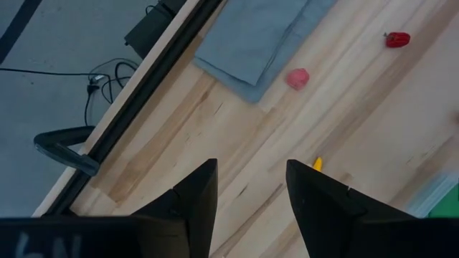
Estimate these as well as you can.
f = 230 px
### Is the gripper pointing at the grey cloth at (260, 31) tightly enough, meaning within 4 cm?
No

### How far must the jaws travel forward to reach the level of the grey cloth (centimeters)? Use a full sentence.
The grey cloth lies ahead of the gripper tips, along the gripper axis, by 25.4 cm.

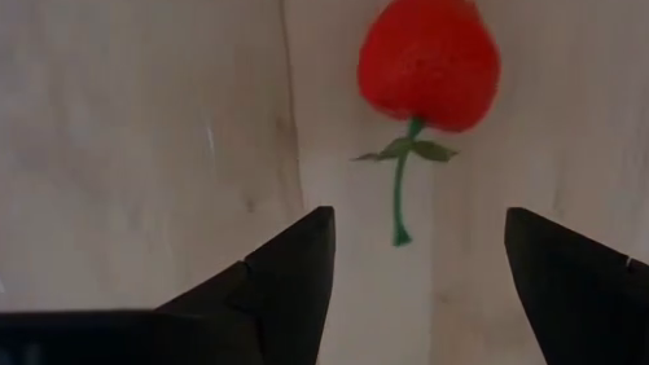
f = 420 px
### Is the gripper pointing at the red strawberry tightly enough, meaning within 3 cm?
No

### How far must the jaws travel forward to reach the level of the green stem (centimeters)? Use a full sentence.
The green stem lies ahead of the gripper tips, along the gripper axis, by 2.4 cm.

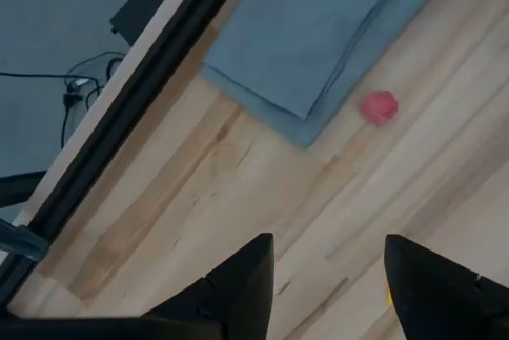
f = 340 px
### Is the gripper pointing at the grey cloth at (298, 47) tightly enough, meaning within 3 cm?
No

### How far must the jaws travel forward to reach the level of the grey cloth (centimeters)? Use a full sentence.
The grey cloth lies ahead of the gripper tips, along the gripper axis, by 20.2 cm.

